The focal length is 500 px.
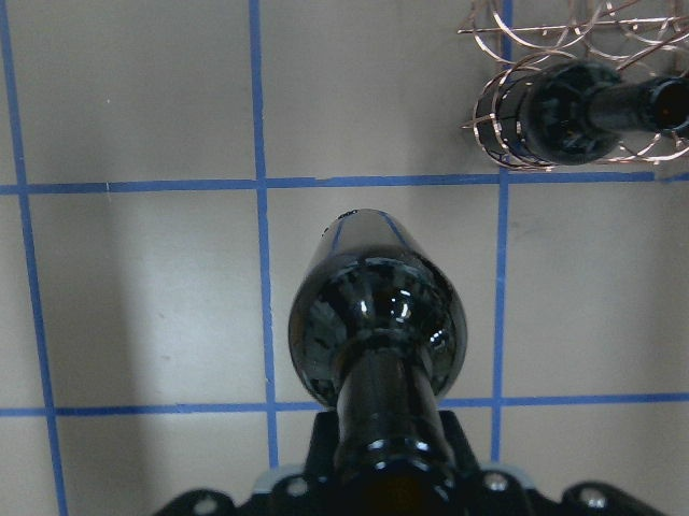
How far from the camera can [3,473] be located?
550 millimetres

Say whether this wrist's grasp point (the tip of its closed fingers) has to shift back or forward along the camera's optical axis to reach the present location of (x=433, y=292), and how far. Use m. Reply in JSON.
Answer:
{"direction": "forward", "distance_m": 0.029}

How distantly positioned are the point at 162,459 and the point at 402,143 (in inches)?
16.88

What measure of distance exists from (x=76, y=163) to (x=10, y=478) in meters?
0.363

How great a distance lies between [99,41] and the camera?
476 mm

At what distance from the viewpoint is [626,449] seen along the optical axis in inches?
21.66

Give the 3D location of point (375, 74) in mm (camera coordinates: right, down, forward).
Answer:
(24, -175, 483)

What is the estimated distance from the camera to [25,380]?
0.532 m

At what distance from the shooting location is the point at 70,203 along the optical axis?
19.75 inches

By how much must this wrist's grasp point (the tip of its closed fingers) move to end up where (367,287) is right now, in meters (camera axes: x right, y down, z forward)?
(-0.005, -0.048, 0.026)

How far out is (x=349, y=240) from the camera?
23.4 cm

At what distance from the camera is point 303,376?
0.199 metres

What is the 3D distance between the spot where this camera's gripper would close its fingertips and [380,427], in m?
0.043

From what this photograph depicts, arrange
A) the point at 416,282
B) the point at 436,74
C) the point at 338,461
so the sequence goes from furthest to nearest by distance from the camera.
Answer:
the point at 436,74
the point at 416,282
the point at 338,461

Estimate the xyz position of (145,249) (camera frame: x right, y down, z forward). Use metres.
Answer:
(-0.210, -0.005, 0.510)

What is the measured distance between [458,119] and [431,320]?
0.355 meters

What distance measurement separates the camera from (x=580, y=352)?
0.531 m

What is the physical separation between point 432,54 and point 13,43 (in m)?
0.404

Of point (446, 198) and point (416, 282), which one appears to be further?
point (446, 198)

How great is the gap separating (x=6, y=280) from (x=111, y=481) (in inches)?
9.71

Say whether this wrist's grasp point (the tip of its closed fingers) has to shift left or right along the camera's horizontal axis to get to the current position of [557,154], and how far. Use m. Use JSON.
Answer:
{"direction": "right", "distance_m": 0.132}

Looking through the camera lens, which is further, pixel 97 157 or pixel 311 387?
pixel 97 157

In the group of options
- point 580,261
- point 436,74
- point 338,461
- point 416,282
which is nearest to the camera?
point 338,461

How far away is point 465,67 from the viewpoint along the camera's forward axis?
1.584ft

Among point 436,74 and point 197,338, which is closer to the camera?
point 436,74

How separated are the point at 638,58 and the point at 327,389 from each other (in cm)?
46.9

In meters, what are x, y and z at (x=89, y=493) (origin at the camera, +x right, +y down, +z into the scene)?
(-0.293, 0.269, 0.554)
